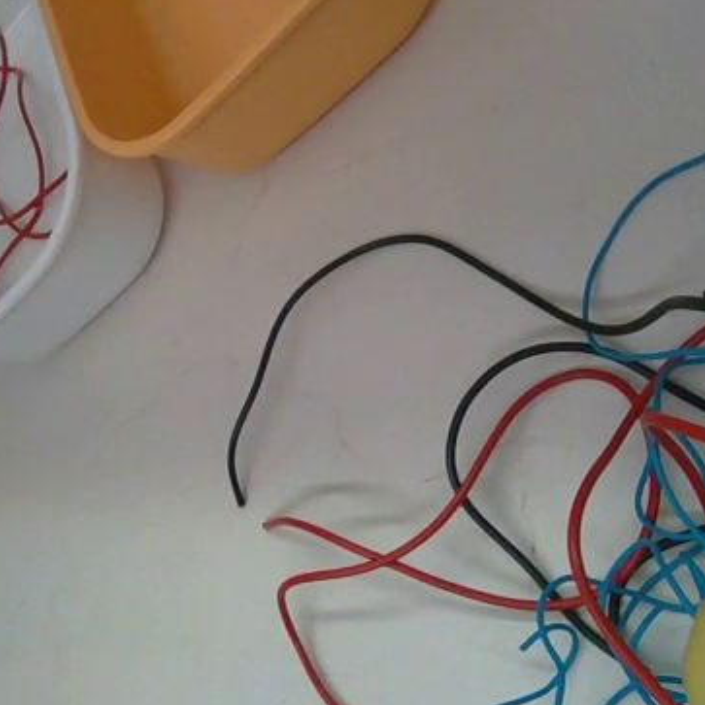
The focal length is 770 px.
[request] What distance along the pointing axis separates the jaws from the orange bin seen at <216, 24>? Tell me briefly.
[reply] About 33.0 centimetres.
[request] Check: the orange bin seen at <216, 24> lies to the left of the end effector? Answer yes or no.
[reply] Yes.
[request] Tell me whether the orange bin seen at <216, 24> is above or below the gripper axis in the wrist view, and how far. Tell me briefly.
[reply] About 5.4 centimetres up.
